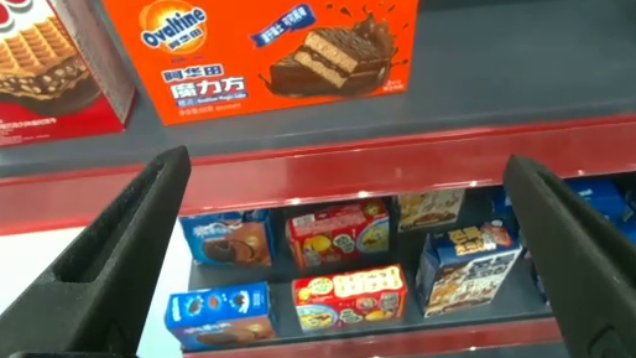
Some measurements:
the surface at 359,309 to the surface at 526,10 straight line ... 0.344 m
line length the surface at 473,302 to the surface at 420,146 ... 0.358 m
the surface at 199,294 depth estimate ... 0.454 m
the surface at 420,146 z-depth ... 0.219 m
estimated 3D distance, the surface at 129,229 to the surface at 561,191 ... 0.107 m
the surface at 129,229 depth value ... 0.090 m
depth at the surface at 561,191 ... 0.104 m
